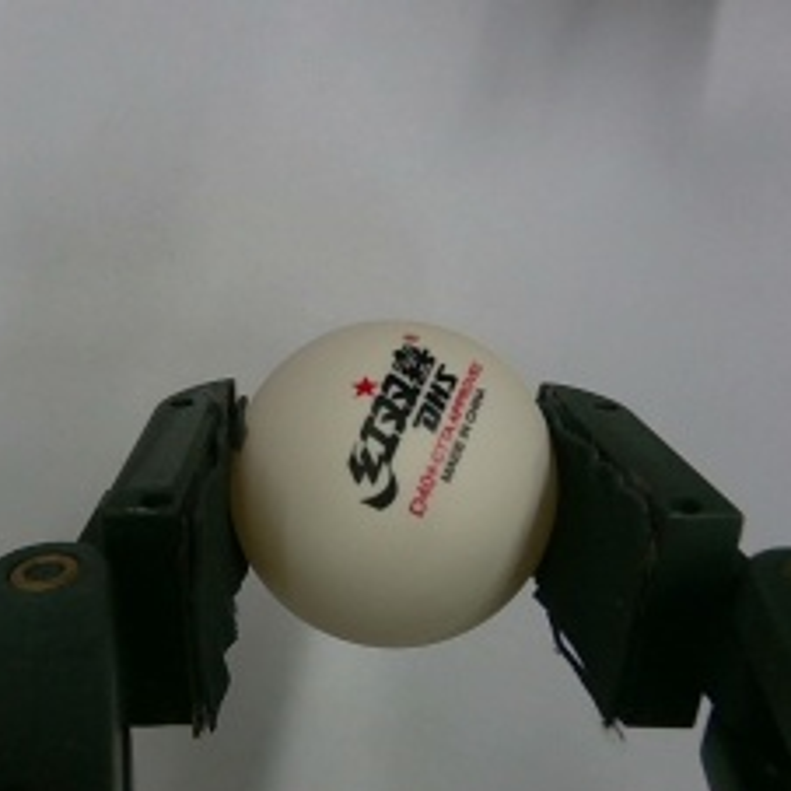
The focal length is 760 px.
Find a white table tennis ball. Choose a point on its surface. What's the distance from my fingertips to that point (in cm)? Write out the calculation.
Where the fingertips would meet: pixel (379, 470), depth ≈ 11.4 cm
White table tennis ball: pixel (393, 477), depth ≈ 7.4 cm
Ahead = object depth − fingertip depth = 7.4 − 11.4 = -4.0 cm
Right of the fingertips ≈ -0.2 cm
Down from the fingertips ≈ -0.2 cm
Total distance = √(ahead² + right² + down²) = √((-4.0)² + (-0.2)² + (-0.2)²) = 4.0 cm
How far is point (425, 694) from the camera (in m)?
0.173
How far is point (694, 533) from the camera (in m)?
0.068
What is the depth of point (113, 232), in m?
0.191
